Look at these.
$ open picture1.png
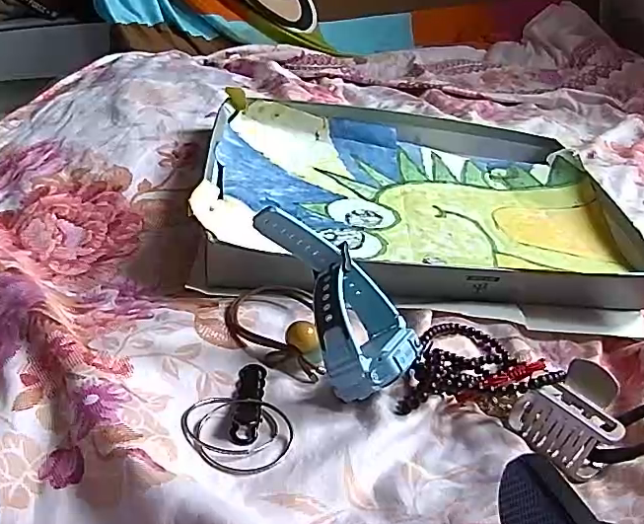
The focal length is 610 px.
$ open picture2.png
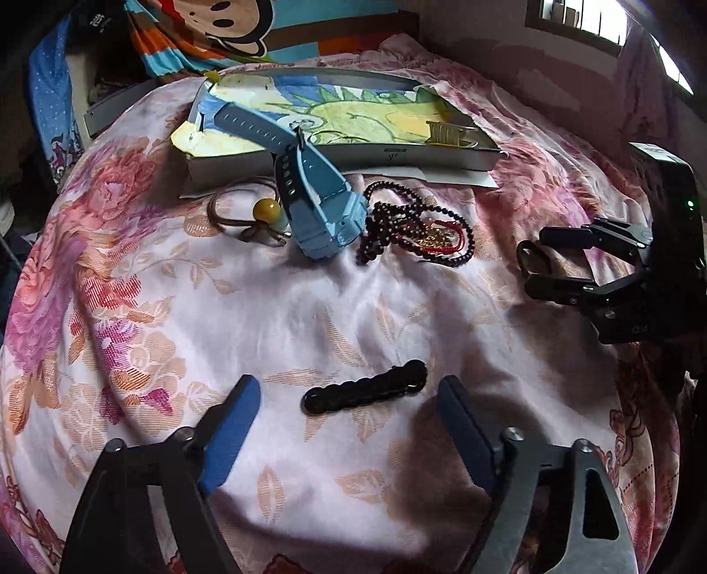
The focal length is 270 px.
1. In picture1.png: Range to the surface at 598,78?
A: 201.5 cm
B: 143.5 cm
B
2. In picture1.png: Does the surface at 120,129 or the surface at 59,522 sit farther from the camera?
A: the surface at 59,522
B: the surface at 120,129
B
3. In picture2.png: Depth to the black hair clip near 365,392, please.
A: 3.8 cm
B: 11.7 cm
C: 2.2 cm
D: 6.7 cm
B
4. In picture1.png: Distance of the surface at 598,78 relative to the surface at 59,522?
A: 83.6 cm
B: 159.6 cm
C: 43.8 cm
B
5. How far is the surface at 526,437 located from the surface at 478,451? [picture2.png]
1.6 cm
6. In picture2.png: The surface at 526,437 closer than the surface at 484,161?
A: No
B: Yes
B
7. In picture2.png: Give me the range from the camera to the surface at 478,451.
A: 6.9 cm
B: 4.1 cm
A
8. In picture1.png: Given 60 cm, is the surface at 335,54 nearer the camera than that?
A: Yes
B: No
B
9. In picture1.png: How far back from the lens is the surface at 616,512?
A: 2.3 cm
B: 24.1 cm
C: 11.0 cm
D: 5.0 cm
B
